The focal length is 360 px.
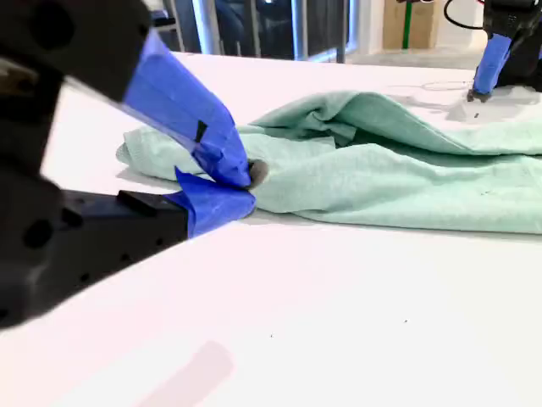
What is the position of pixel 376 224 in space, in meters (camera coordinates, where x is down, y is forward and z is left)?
(0.017, 0.204, -0.049)

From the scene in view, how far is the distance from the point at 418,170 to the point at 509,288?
0.267 ft

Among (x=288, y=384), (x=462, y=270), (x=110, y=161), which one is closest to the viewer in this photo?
(x=288, y=384)

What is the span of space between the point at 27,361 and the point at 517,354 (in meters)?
0.176

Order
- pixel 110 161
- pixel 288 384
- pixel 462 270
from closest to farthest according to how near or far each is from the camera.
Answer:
pixel 288 384
pixel 462 270
pixel 110 161

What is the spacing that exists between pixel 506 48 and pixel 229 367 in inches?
12.68

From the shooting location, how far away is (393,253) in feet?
0.604

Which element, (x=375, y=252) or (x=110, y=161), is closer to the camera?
(x=375, y=252)

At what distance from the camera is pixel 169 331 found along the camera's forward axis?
0.146 metres

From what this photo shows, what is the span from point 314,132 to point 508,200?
5.35 inches

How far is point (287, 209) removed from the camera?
21.2cm

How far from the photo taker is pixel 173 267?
0.180m

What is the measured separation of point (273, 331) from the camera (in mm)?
144

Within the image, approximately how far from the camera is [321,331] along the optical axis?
143 mm

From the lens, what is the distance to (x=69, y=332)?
0.147 metres

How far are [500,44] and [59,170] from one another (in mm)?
364

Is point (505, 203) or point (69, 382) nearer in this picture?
point (69, 382)

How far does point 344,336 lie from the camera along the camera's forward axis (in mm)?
141

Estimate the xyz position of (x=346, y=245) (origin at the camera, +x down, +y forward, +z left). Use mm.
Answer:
(28, 191, -30)

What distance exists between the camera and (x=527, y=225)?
18.8cm

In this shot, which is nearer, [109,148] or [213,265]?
[213,265]

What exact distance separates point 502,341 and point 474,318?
12 mm

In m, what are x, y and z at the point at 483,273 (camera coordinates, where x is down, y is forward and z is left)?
(0.039, 0.170, -0.089)
